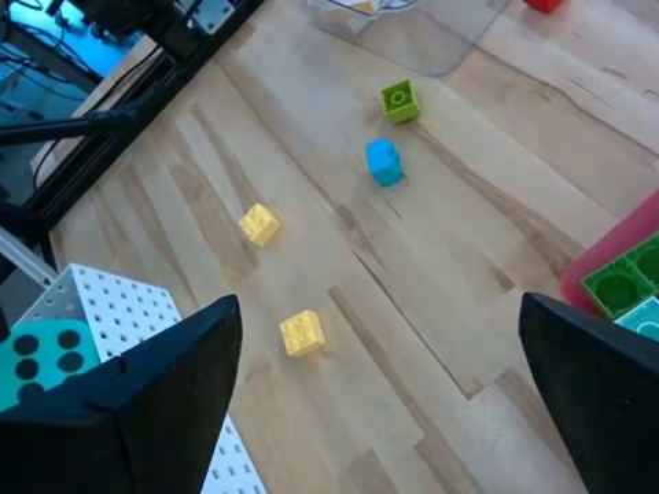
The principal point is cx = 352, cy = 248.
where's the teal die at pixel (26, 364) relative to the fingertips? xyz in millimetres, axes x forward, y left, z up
[229, 257, -73]
